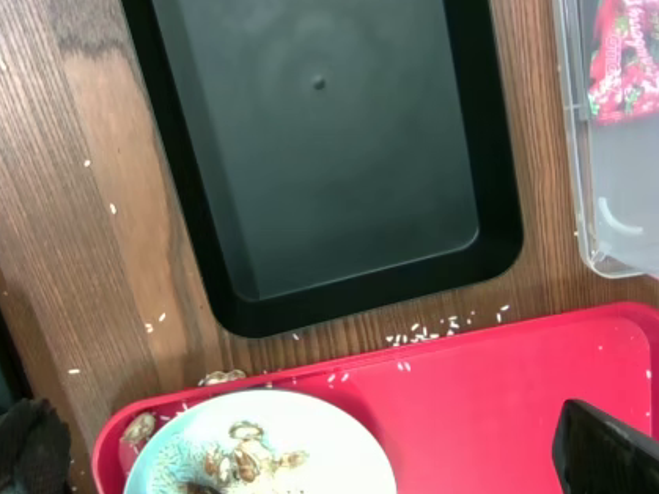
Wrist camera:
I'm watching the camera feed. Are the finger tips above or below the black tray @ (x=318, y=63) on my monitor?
Below
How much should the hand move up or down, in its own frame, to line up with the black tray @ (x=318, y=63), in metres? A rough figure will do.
0.04 up
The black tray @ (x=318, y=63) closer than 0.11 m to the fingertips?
No
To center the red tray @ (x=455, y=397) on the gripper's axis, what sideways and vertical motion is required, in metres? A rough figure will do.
0.10 to the right / 0.18 down
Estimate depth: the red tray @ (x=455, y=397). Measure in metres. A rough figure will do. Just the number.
0.36
